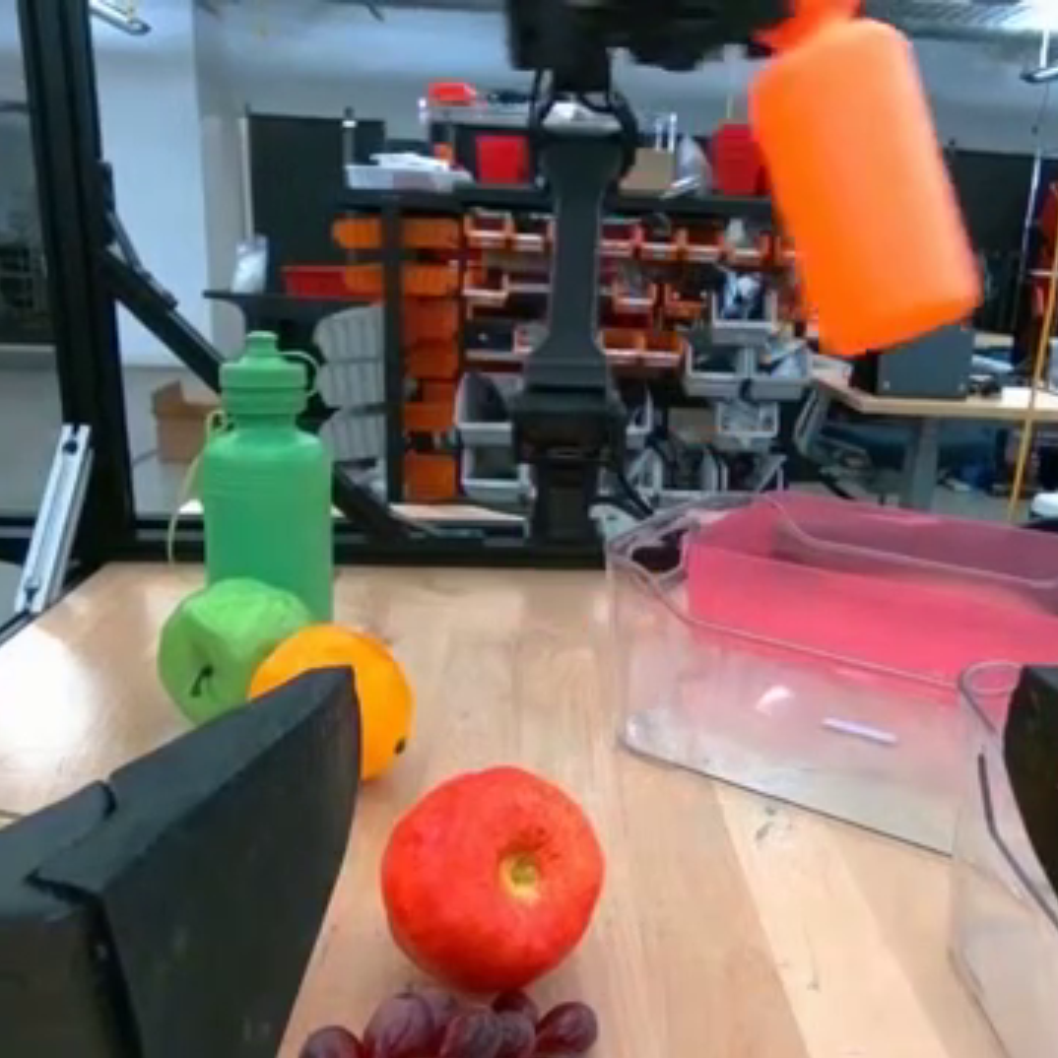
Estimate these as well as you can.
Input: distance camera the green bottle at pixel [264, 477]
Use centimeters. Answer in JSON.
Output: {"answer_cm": 50.0}
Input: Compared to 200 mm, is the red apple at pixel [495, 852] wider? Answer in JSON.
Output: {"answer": false}
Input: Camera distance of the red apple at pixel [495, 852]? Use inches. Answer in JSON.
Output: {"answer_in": 12.0}
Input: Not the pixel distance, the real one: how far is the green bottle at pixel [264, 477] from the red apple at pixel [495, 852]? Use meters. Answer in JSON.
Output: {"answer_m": 0.275}
